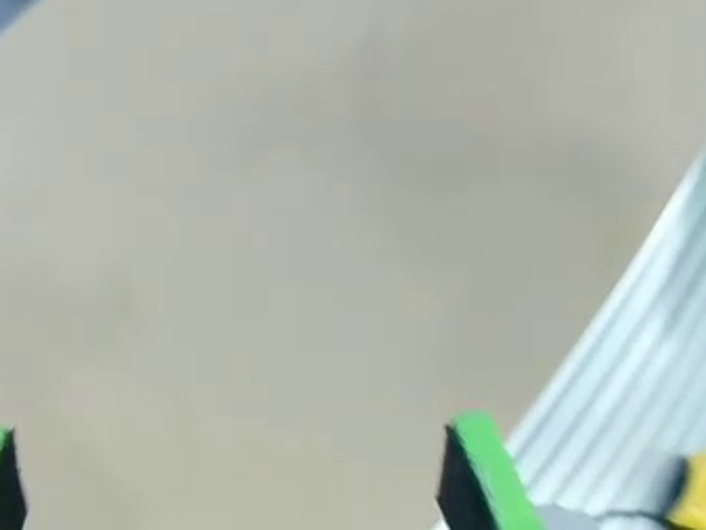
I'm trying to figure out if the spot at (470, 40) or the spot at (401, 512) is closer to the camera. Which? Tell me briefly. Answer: The spot at (401, 512) is in front.
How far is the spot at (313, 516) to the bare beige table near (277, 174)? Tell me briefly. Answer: Straight line: 29.1 centimetres.
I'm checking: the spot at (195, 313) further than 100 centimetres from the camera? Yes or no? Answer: no
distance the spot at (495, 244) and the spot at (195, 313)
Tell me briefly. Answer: 26.6 centimetres or so.
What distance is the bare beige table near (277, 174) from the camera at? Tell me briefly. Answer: Its depth is about 65.7 centimetres.
